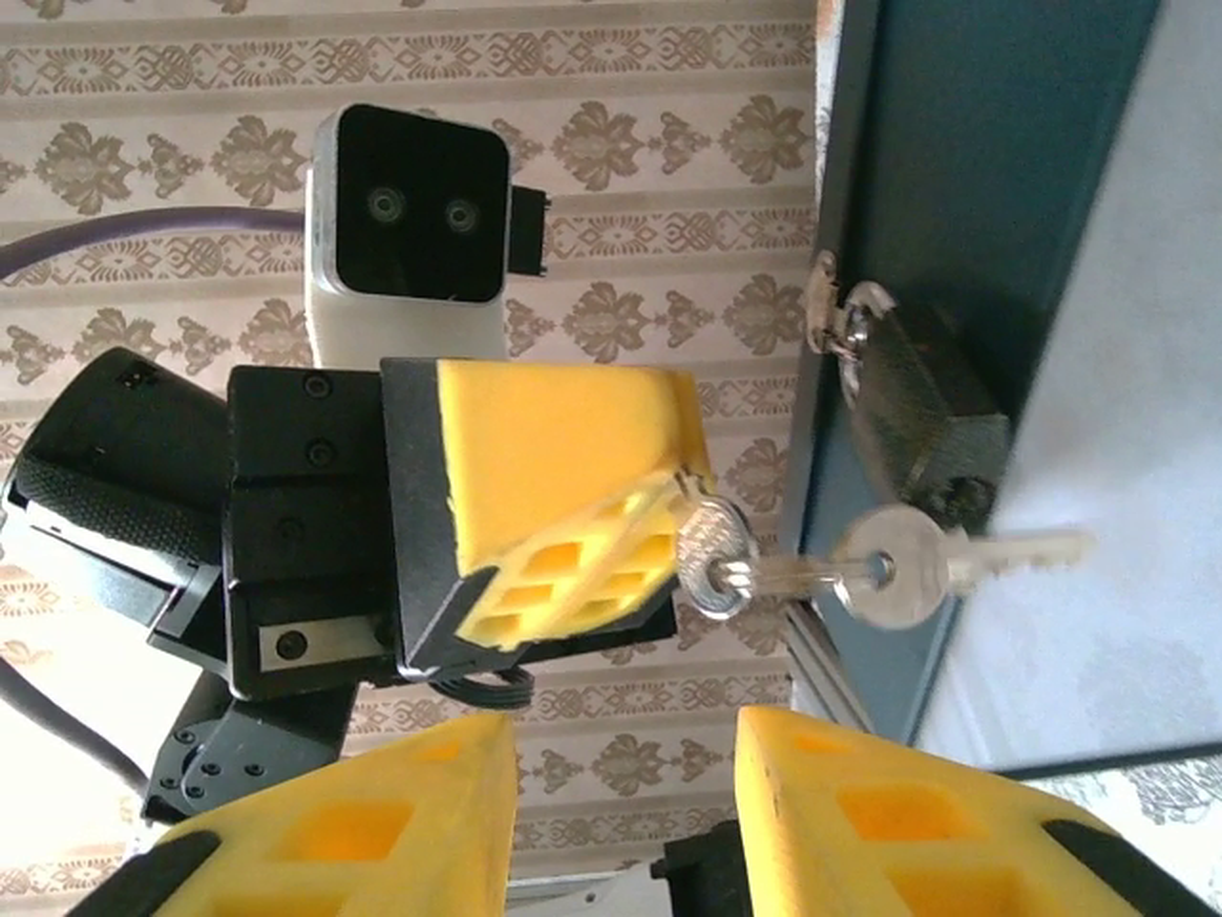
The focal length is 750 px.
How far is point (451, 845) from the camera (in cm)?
6.2
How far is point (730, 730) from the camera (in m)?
0.719
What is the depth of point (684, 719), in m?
0.715
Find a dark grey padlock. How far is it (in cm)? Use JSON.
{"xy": [930, 430], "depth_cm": 9.8}
